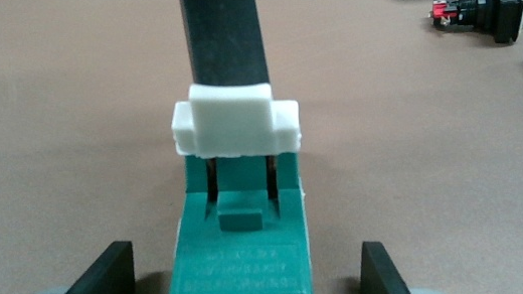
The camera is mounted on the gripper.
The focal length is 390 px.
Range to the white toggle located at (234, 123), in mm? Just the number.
119
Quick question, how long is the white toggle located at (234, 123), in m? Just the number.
0.04
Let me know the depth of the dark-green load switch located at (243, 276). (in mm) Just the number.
117
